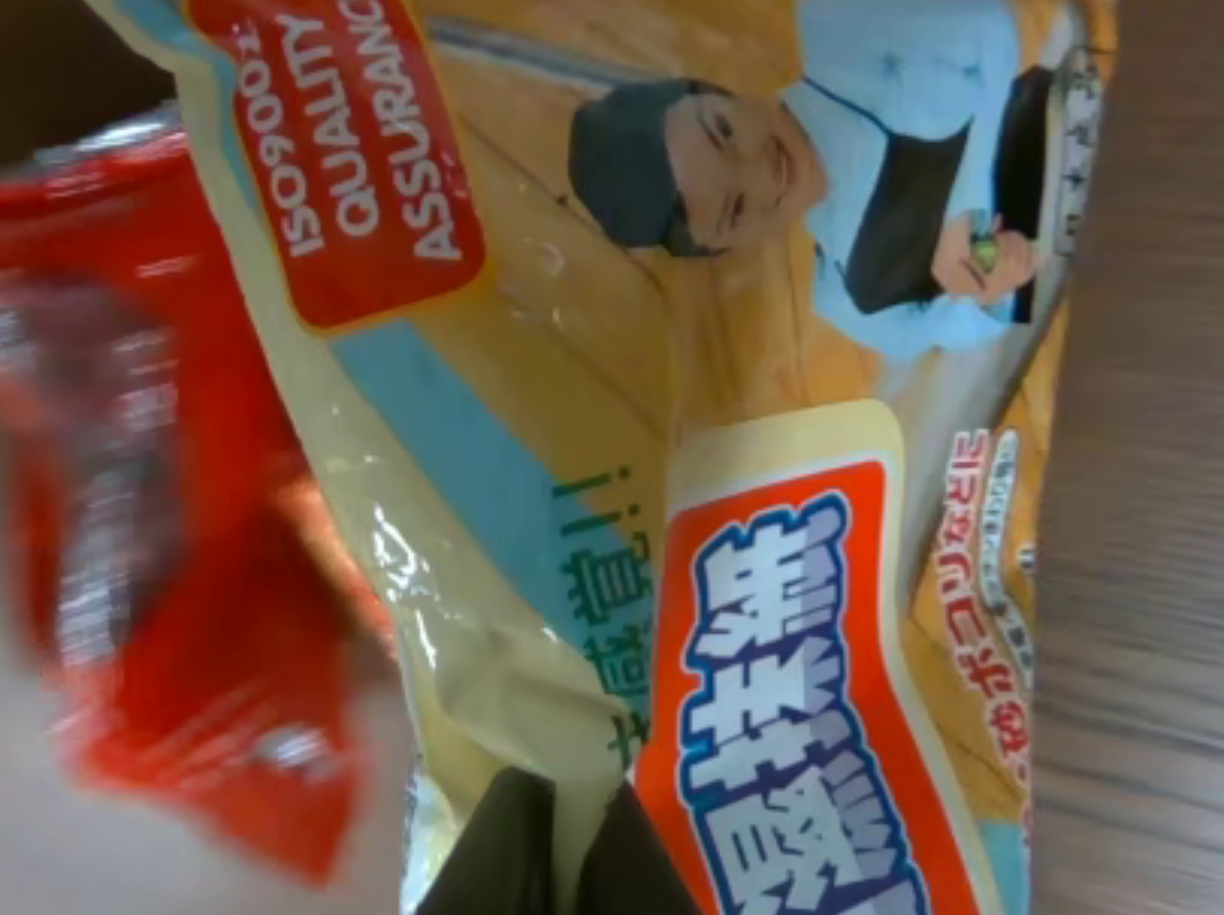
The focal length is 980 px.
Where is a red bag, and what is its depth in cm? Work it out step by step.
Location: (55, 270)
Endpoints: (0, 182), (286, 865)
Size in pixels = sqrt((286 - 0)**2 + (865 - 182)**2) = 740 px
Actual size ~ 14.3 cm
Distance from the camera = focal length * actual size / size in pixels = 980 * 14.3 / 740 = 18.9 cm
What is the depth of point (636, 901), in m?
0.07
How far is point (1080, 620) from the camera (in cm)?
17.0
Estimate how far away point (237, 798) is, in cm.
20.2
